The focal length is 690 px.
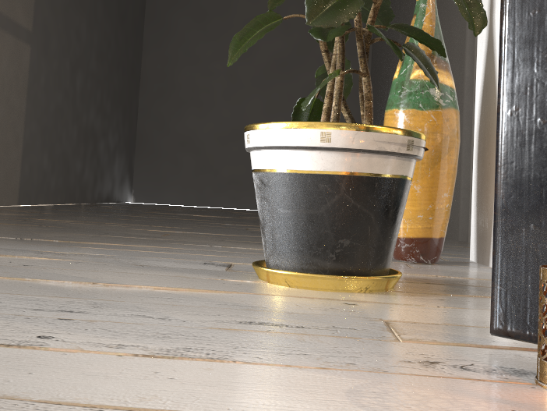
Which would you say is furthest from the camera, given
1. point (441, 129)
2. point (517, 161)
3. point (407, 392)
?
point (441, 129)

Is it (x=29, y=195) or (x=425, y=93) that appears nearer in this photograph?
(x=425, y=93)

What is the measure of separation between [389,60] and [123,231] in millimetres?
4181

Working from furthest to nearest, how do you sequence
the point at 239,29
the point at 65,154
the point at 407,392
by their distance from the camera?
the point at 239,29
the point at 65,154
the point at 407,392

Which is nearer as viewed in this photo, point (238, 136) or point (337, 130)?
point (337, 130)

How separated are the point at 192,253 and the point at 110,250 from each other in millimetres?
207

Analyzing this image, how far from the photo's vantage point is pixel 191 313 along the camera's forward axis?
36.4 inches

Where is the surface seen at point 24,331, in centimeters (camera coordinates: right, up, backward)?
(-27, -13, -75)

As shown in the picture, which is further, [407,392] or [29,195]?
[29,195]

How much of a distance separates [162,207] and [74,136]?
106cm

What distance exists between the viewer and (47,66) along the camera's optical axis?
491 centimetres

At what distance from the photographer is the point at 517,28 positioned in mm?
822

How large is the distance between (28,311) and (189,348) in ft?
0.89

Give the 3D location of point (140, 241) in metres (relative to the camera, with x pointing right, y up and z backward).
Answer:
(-0.41, -0.11, -2.12)

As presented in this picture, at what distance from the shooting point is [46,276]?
1201 millimetres

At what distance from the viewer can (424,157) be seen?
1857mm

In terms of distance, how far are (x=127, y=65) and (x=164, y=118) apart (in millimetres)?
857

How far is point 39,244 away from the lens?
1.81 m

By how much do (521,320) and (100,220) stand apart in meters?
2.74

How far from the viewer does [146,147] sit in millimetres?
7834

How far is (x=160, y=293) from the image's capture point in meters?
1.11

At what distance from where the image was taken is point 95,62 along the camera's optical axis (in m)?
6.05

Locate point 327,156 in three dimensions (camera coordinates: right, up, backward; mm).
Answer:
(95, 86, -1208)
